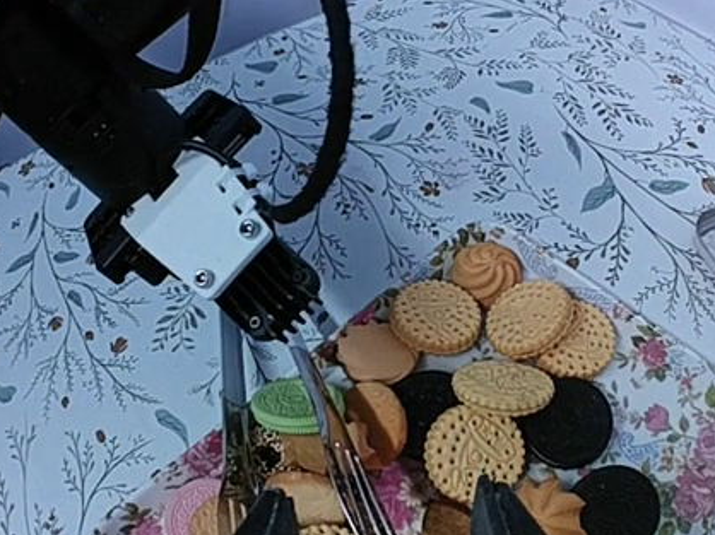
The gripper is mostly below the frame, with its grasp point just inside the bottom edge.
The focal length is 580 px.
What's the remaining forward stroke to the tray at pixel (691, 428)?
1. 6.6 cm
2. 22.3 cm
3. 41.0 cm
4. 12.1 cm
4

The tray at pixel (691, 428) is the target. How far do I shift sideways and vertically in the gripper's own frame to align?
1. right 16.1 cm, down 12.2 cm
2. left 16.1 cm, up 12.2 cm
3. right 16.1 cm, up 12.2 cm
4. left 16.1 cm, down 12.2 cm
1

